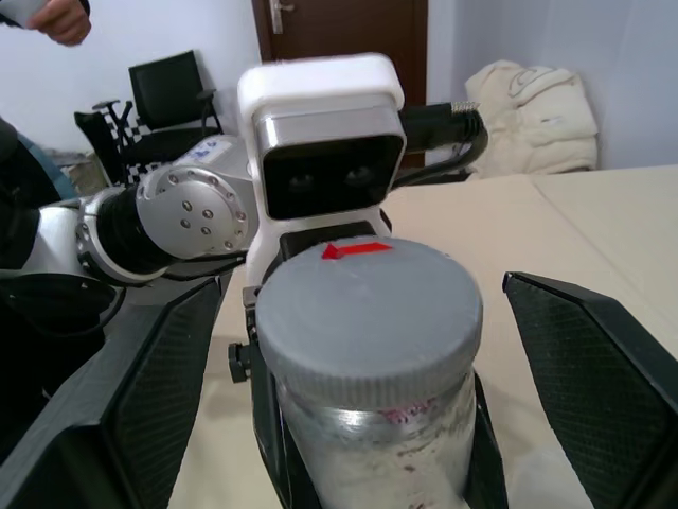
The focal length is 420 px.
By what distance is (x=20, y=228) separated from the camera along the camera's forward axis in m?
0.253

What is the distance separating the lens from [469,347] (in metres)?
0.075

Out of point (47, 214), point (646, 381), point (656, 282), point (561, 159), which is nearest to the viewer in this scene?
point (646, 381)

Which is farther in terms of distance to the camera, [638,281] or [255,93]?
[638,281]

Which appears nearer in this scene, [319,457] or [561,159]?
[319,457]

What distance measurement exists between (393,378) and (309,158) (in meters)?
0.069

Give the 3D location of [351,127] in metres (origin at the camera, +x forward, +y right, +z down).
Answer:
(0.111, 0.004, -0.033)

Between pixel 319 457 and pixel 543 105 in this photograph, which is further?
pixel 543 105

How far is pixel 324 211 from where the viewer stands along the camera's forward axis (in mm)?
145

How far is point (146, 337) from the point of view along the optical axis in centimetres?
6.9

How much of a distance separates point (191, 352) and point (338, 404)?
0.102 ft

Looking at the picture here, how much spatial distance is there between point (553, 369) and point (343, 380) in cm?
4.6

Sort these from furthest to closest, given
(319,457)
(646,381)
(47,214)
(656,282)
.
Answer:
(656,282) > (47,214) > (319,457) > (646,381)

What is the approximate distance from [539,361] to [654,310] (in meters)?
0.369

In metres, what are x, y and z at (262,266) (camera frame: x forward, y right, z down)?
(0.159, -0.028, 0.006)

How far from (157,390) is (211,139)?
199mm

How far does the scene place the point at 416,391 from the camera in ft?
0.223

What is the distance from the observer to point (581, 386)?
7.4 cm

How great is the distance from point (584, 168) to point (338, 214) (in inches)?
42.34

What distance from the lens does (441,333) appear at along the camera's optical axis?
0.238 feet

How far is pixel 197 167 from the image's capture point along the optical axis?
0.218 meters

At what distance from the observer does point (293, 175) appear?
12.1cm

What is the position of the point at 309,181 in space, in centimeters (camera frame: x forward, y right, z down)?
(12.7, -0.8, -2.1)
